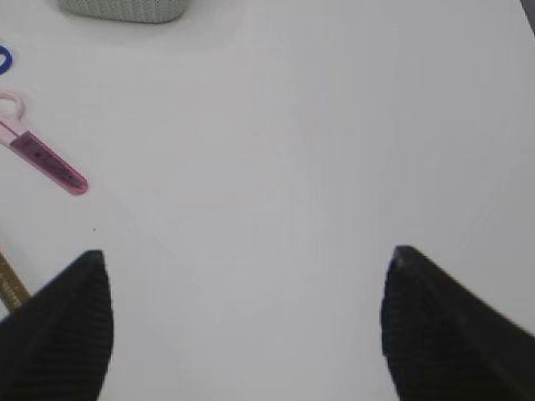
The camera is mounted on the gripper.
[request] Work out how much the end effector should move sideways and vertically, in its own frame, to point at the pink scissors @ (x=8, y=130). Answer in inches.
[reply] 6.9 to the left, 3.3 down
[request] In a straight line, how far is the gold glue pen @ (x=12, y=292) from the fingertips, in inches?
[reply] 10.2
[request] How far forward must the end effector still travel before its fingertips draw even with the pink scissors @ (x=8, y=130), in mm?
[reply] 287
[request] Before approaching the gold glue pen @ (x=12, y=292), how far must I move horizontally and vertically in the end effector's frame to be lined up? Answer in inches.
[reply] 5.4 to the left, 5.5 down
